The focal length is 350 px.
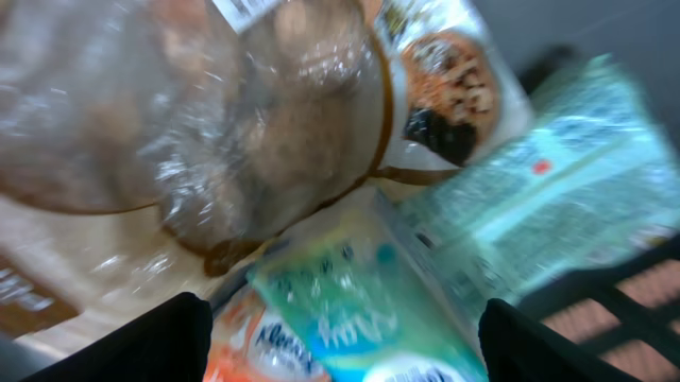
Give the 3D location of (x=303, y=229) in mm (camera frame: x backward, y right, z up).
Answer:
(-127, -14, -14)

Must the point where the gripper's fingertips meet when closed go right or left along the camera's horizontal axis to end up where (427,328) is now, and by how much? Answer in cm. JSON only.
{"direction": "right", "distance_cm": 2.8}

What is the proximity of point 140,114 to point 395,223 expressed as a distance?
9.3cm

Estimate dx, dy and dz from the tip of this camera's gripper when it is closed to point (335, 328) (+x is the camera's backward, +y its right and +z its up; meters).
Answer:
(-0.015, -0.001, -0.010)

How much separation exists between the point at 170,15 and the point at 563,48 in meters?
0.139

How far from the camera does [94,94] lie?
10.9 centimetres

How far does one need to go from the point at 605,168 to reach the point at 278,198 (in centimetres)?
11.2

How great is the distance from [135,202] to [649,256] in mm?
201

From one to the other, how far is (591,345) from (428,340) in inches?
2.79

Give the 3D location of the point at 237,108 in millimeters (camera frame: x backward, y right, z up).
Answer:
(-108, -32, 26)

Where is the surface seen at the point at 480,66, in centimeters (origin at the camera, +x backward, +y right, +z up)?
(-11.1, 4.5, 4.1)

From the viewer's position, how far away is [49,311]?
0.127 metres

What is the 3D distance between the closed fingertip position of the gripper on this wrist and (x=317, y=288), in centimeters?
1.9

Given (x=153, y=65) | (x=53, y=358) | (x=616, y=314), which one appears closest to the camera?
(x=153, y=65)

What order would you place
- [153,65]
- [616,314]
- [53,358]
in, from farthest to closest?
[53,358] → [616,314] → [153,65]

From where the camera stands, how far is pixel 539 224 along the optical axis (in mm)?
126

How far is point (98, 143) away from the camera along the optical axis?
11.2cm

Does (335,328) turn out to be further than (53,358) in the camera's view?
No

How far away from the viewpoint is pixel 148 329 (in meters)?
0.072

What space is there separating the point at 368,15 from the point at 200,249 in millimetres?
94

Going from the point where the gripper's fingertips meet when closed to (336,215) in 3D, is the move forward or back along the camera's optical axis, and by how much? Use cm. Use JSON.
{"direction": "forward", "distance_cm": 3.1}

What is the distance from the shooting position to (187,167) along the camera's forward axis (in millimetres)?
111

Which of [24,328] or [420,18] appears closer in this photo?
[420,18]

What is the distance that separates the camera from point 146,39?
0.337 ft

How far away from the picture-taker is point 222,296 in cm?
13.9

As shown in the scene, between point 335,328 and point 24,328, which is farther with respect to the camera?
point 24,328

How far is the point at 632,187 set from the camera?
0.117 m
